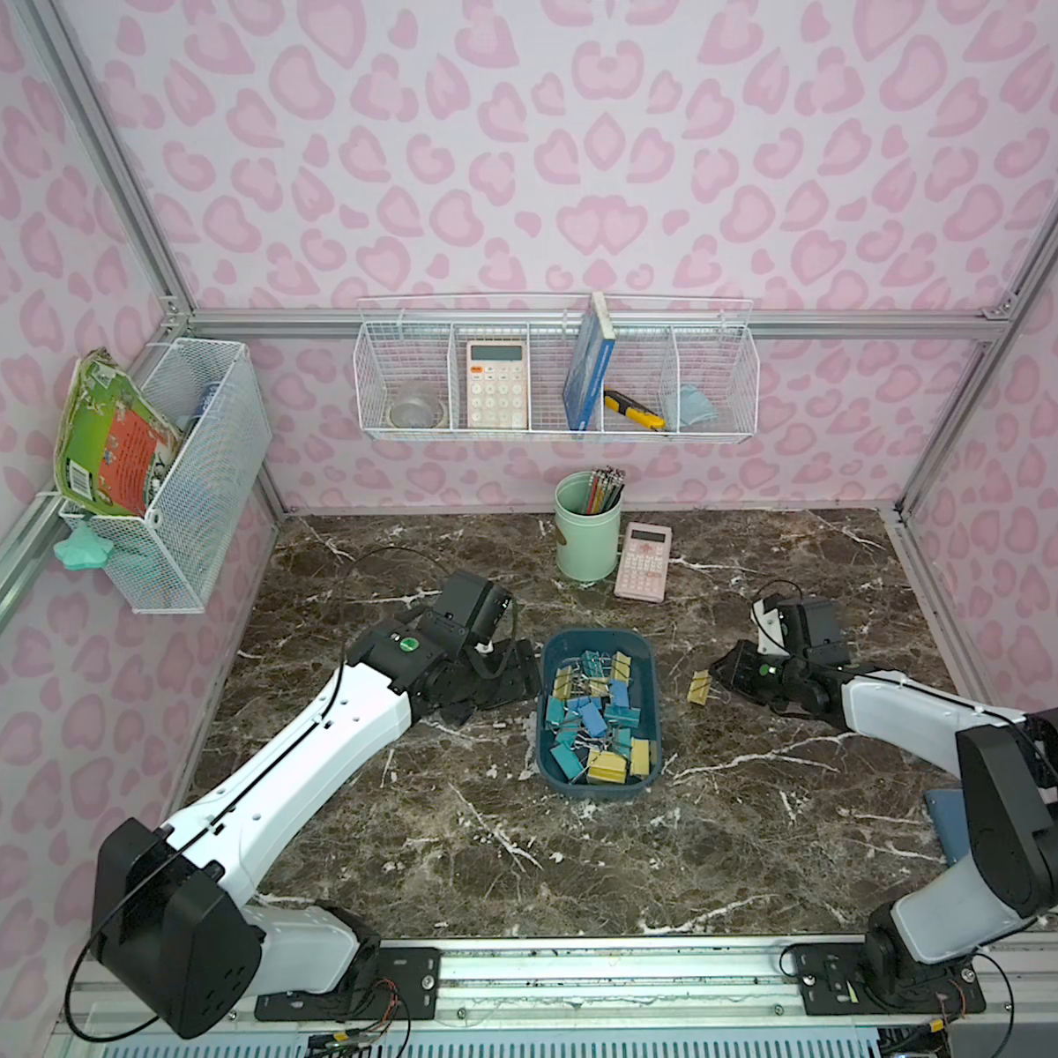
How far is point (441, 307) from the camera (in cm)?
97.6
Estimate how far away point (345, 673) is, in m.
0.53
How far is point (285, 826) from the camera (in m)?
0.45
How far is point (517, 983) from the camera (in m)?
0.76
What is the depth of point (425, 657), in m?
0.55
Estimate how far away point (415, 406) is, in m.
0.96
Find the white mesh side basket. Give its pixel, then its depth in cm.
(168, 557), 74.0 cm
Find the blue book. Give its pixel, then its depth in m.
(590, 363), 0.889 m
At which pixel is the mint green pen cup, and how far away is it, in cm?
(589, 549), 111.0 cm
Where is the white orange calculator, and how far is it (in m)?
(495, 369), 0.955 m
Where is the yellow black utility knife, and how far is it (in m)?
(619, 400), 0.999 m
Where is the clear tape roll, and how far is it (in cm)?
(404, 413), 99.0 cm
